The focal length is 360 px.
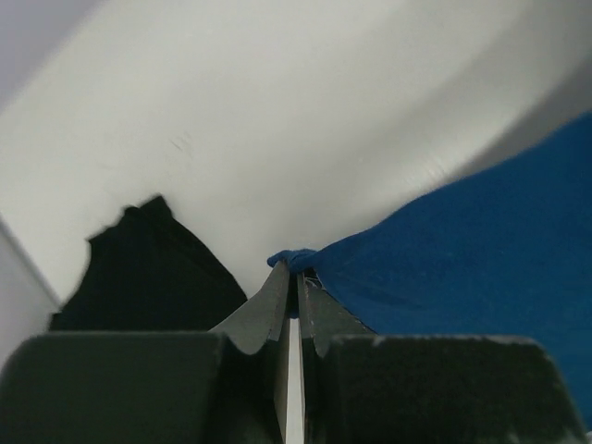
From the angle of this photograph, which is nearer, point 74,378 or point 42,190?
point 74,378

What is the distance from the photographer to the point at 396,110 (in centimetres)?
40.7

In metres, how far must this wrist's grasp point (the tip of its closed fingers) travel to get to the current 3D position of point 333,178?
0.283

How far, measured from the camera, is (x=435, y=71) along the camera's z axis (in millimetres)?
400

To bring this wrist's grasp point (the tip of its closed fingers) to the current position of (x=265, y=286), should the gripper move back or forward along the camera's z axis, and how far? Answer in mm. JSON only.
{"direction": "back", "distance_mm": 36}

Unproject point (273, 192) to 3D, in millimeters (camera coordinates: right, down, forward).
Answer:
(-30, -41, 431)

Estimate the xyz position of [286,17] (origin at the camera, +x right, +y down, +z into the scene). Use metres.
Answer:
(-0.014, -0.248, 0.423)

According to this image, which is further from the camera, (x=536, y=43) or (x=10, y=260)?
(x=10, y=260)

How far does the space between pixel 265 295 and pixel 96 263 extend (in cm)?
40.7

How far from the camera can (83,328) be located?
44.3 cm

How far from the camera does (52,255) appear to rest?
1.575ft

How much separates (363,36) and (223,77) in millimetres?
170

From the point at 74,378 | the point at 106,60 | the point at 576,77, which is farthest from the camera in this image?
the point at 106,60

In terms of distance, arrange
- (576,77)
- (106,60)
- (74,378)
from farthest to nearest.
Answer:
(106,60) > (576,77) > (74,378)

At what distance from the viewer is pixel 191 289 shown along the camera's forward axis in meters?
0.415

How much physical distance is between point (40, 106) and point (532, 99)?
1.971 ft

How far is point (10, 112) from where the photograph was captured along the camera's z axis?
482 millimetres

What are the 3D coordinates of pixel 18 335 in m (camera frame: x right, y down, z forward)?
(-0.378, 0.145, 0.485)

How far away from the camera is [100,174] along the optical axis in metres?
0.465

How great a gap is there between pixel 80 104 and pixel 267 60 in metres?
0.254

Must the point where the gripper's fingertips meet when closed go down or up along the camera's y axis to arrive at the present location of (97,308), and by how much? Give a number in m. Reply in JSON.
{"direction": "down", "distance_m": 0.081}

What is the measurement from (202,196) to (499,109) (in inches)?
13.90

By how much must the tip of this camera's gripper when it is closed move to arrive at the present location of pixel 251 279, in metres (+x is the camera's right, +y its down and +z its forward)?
(-0.055, 0.045, 0.289)

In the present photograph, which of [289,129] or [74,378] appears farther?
[289,129]

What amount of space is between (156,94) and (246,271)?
0.810 ft

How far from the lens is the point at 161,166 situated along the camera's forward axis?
45.2 centimetres

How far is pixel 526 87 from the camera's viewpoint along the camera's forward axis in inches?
15.19
